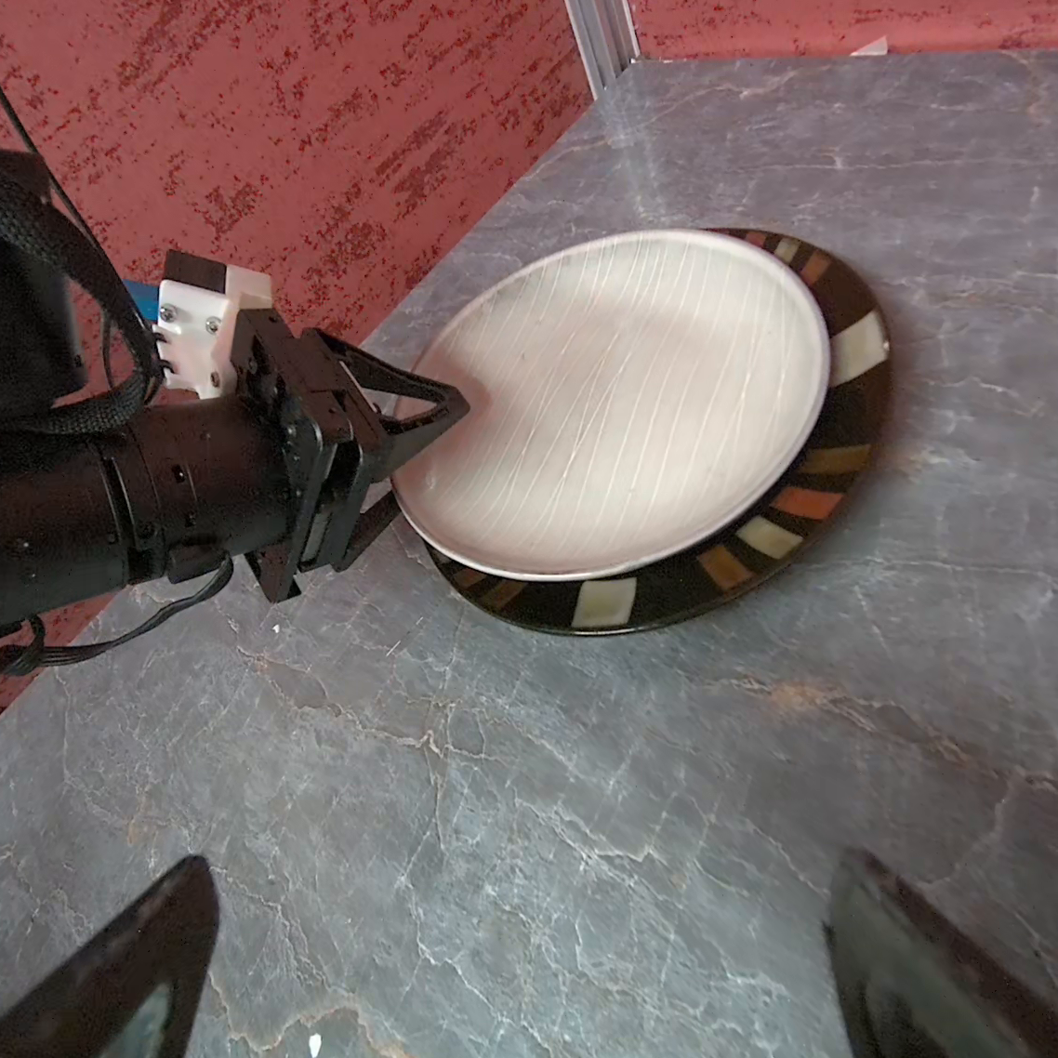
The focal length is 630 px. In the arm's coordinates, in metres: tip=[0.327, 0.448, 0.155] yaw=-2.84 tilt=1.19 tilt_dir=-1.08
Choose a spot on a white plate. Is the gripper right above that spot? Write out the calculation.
White plate: pixel (638, 362)
Where the gripper would land: (702, 983)
Offset right in the picture ≈ 0.022 m (measured in the arm's xy plane; from this camera angle, the point appears left of the landing spot)
Offset up in the picture ≈ 0.240 m
Picture right, in the arm's axes = (cos(yaw), sin(yaw)) = (cos(-2.84), sin(-2.84)) = (-0.955, -0.297)
Picture up, in the arm's axes = (-sin(yaw), cos(yaw)) = (0.297, -0.955)
Move = offset right · picture right + offset up · picture up = 0.022 · (-0.955, -0.297) + 0.240 · (0.297, -0.955) = (0.050, -0.236) m
New position = tip + move = (0.327, 0.448) + (0.050, -0.236) = (0.377, 0.212) m
Distance to move = √(0.050² + (-0.236)²) = 0.241 m
Lined up (within 0.02 m)? 0.241 ≥ 0.02, so no
